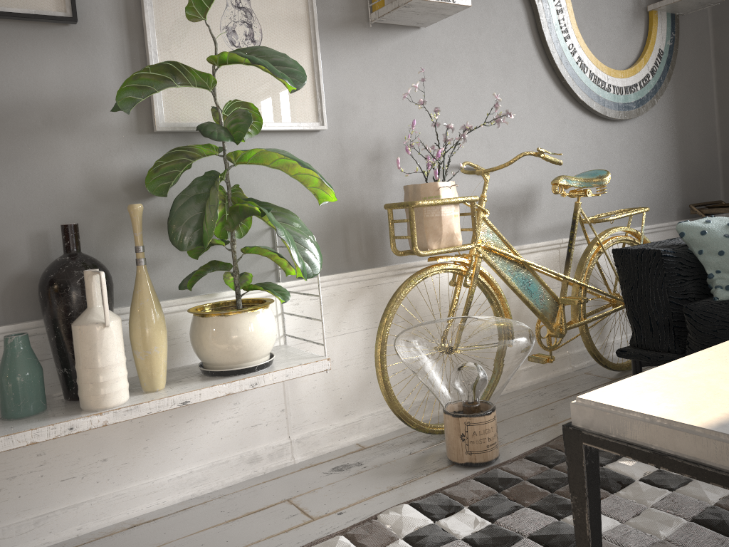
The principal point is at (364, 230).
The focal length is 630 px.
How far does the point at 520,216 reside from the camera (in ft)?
8.86

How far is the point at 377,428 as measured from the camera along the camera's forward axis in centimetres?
226

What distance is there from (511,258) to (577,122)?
913 millimetres

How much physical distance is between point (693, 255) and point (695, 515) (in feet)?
3.38

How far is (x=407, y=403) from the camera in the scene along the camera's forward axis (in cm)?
234

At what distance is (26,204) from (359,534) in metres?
1.21

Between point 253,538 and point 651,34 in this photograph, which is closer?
point 253,538

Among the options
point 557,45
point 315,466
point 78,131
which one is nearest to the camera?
point 78,131

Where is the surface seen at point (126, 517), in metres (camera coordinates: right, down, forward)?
(-0.67, 0.81, 1.77)

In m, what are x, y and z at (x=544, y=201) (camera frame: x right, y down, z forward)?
(0.80, -0.13, 2.79)

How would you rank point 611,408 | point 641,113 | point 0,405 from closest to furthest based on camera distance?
point 611,408, point 0,405, point 641,113

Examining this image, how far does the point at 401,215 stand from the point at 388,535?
1150mm

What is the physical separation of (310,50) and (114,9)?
2.06 ft

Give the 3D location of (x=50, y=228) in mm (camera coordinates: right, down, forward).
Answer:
(-851, -6, 1705)

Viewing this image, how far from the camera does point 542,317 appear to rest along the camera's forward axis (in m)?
2.47

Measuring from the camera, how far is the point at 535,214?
275 centimetres

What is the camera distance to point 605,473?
1737mm

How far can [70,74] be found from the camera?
1741 mm

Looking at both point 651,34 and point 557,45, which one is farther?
point 651,34

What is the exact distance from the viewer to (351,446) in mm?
2166

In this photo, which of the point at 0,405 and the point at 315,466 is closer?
the point at 0,405

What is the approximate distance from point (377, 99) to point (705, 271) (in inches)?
52.2

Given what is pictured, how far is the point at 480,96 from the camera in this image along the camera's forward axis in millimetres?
2588
